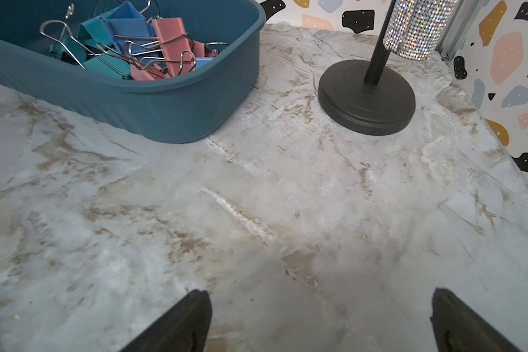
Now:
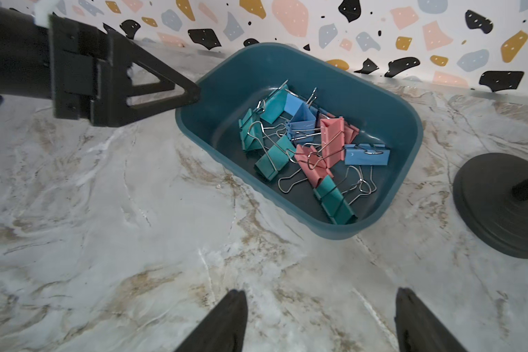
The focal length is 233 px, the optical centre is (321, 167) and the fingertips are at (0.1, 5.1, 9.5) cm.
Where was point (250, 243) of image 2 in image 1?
[52, 167]
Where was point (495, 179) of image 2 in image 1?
[349, 74]
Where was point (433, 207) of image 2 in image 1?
[299, 109]
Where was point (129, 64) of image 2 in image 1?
out of view
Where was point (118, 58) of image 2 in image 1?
out of view
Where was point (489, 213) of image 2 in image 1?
[346, 99]
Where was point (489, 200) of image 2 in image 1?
[344, 90]
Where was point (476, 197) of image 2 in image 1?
[333, 88]
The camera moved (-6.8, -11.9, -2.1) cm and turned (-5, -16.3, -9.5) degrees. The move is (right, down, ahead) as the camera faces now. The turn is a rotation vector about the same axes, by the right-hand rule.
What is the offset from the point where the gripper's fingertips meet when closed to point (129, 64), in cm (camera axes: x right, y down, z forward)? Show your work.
Match in image 1: out of view, so can't triangulate
Depth by eye ≈ 18.6 cm
Right of the camera ≈ -15.3 cm
Down from the camera ≈ -7.7 cm
From the fingertips = (right, down, depth) − fingertips = (-15.3, -7.7, 18.6) − (0.1, 5.1, 9.5) = (-15.4, -12.8, 9.1) cm
Between the fingers? no
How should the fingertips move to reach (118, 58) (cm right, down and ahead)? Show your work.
Match in image 1: out of view, so can't triangulate
Depth by eye ≈ 17.9 cm
Right of the camera ≈ -15.6 cm
Down from the camera ≈ -7.8 cm
From the fingertips = (right, down, depth) − fingertips = (-15.6, -7.8, 17.9) − (0.1, 5.1, 9.5) = (-15.7, -12.9, 8.4) cm
Between the fingers? no
